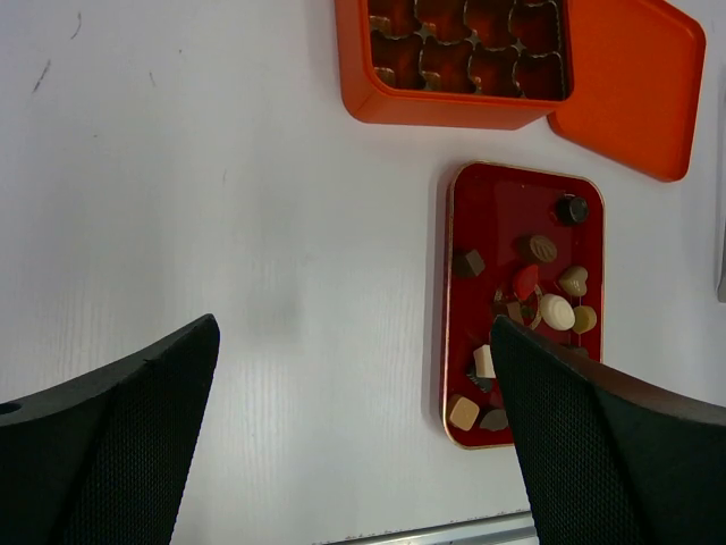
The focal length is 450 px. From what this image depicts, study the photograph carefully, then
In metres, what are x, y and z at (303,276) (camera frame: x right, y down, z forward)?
(-0.046, 0.001, 0.338)

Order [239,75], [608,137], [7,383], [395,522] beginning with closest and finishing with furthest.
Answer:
[7,383] < [239,75] < [395,522] < [608,137]

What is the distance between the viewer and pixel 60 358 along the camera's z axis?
0.282 m

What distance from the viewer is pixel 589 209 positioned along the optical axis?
42.1 cm

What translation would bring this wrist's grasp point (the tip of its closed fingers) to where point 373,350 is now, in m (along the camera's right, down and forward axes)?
(0.011, 0.042, 0.206)

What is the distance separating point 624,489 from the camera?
0.076 meters

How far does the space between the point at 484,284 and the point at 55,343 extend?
0.324 metres

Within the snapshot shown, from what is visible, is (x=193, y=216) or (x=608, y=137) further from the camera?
(x=608, y=137)

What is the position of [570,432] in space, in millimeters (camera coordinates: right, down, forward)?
(44, 34, 95)

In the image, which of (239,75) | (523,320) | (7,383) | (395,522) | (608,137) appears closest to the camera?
(7,383)

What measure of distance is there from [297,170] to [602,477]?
0.975 feet

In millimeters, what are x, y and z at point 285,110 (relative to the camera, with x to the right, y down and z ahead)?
(-60, -125, 337)

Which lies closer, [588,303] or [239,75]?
[239,75]

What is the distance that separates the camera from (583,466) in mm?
90

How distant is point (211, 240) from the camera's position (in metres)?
0.316

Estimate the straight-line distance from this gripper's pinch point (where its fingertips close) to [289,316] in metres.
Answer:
0.192

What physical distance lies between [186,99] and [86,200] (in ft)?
0.318

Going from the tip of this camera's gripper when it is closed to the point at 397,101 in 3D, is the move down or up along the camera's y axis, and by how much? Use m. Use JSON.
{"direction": "up", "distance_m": 0.142}

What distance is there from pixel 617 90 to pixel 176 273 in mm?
456

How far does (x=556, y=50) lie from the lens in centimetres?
36.5

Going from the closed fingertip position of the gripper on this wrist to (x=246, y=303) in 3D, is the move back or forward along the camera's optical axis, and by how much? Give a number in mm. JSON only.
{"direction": "forward", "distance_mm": 174}

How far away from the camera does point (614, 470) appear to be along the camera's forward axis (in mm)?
79

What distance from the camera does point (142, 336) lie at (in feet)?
0.981

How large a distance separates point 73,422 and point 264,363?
0.841ft

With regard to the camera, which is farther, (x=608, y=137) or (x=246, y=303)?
(x=608, y=137)

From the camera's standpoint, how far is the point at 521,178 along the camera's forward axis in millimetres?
401

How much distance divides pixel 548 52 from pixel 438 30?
9.5 centimetres
